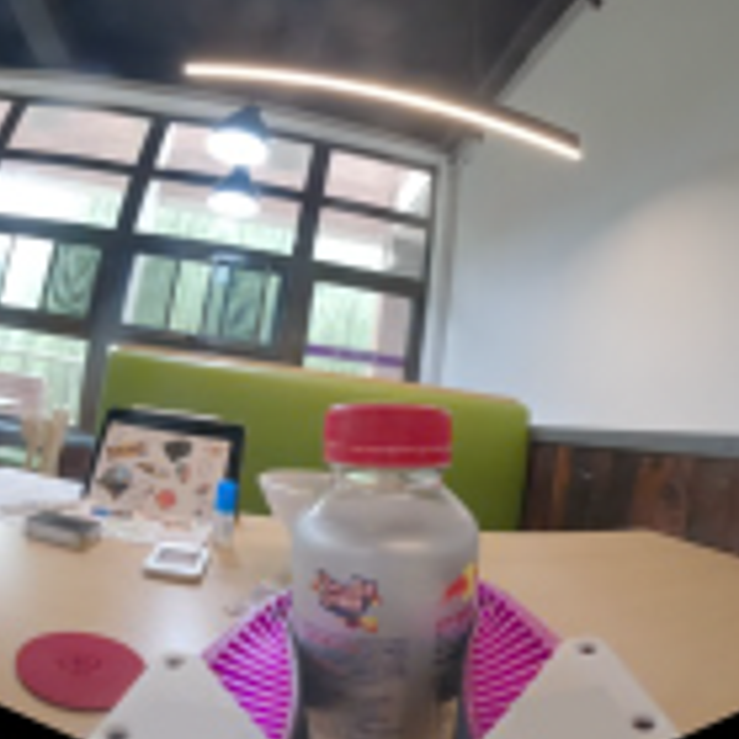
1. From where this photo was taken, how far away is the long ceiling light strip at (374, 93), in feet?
3.6 ft.
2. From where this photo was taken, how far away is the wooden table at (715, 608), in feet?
1.2 ft.
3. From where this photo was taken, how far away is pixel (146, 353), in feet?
4.0 ft.
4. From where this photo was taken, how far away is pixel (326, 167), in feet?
10.6 ft.
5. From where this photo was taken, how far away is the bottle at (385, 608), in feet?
0.3 ft.
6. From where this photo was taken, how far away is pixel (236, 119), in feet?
6.0 ft.
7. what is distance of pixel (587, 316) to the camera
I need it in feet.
5.2 ft.
